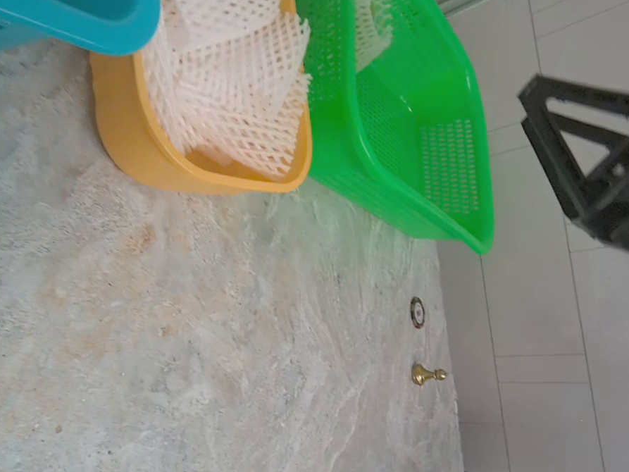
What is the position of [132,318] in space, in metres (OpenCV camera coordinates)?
(-0.115, 0.049, 0.286)

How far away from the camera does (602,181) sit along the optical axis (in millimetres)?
292

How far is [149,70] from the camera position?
0.254m

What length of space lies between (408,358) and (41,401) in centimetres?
45.2

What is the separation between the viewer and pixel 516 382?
732 millimetres

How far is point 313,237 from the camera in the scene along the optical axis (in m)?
0.467

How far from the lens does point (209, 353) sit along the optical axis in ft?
1.094

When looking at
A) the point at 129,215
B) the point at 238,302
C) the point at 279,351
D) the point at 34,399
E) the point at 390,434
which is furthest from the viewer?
the point at 390,434

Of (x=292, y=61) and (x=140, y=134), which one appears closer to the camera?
(x=140, y=134)

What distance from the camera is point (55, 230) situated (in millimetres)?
254

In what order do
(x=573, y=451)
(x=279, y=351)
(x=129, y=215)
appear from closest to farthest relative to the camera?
(x=129, y=215), (x=279, y=351), (x=573, y=451)

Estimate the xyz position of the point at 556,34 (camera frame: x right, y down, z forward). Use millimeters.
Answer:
(349, -273, 726)

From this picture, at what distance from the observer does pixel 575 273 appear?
69.7cm

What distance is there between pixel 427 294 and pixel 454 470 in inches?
8.96

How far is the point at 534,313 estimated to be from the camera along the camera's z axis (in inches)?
28.48

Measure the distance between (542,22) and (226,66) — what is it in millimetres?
618

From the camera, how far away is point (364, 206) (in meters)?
0.541

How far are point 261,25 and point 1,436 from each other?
0.278m

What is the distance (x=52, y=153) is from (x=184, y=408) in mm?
172

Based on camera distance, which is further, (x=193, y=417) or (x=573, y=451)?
(x=573, y=451)

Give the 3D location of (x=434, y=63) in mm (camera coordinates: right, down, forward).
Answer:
(156, -214, 649)

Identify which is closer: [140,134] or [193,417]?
[140,134]

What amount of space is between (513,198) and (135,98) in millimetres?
637
